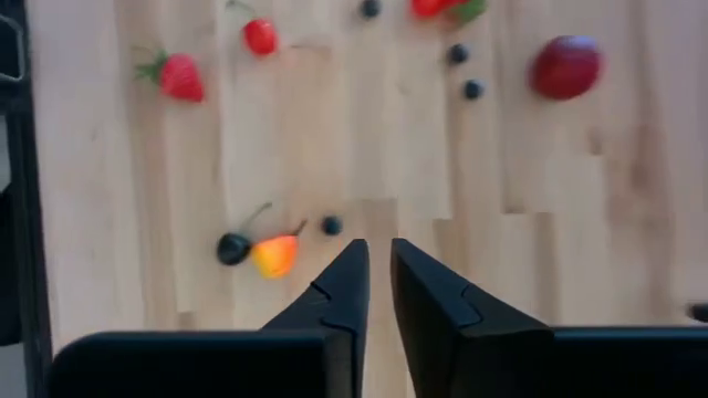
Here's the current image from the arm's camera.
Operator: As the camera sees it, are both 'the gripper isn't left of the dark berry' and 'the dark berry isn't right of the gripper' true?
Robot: Yes.
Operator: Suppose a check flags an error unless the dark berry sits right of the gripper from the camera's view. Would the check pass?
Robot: No.
